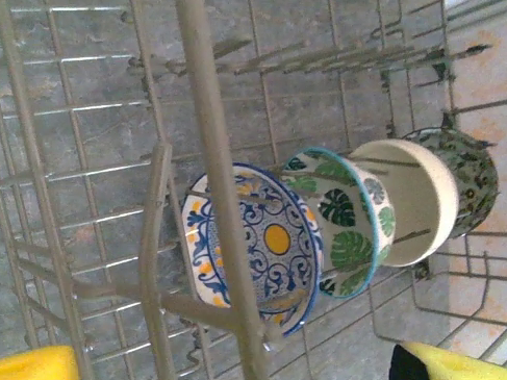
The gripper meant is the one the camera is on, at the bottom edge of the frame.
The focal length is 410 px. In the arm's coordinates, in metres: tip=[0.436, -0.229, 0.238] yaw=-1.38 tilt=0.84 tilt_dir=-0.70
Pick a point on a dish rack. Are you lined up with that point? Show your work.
Dish rack: at (92, 110)
Going straight down, the gripper lands at: (13, 281)
Gap right in the image ≈ 0.051 m
Gap up in the image ≈ 0.120 m
Image right, in the arm's axes = (cos(yaw), sin(yaw)) = (cos(-1.38), sin(-1.38)) = (0.190, -0.982)
Image up, in the arm's axes = (-sin(yaw), cos(yaw)) = (0.982, 0.190)
Move = gap right × image right + gap up × image up = 0.051 × (0.190, -0.982) + 0.120 × (0.982, 0.190) = (0.128, -0.027) m
New position = tip + move = (0.436, -0.229) + (0.128, -0.027) = (0.564, -0.256) m
Distance to move = √(0.128² + (-0.027)²) = 0.131 m
Lined up (within 0.02 m)? 0.131 ≥ 0.02, so no
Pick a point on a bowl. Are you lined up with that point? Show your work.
Bowl: at (421, 185)
Going straight down, the gripper lands at: (13, 281)
Gap right in the image ≈ 0.277 m
Gap up in the image ≈ 0.065 m
Image right, in the arm's axes = (cos(yaw), sin(yaw)) = (cos(-1.38), sin(-1.38)) = (0.190, -0.982)
Image up, in the arm's axes = (-sin(yaw), cos(yaw)) = (0.982, 0.190)
Move = gap right × image right + gap up × image up = 0.277 × (0.190, -0.982) + 0.065 × (0.982, 0.190) = (0.116, -0.260) m
New position = tip + move = (0.436, -0.229) + (0.116, -0.260) = (0.552, -0.489) m
Distance to move = √(0.116² + (-0.260)²) = 0.285 m
Lined up (within 0.02 m)? 0.285 ≥ 0.02, so no
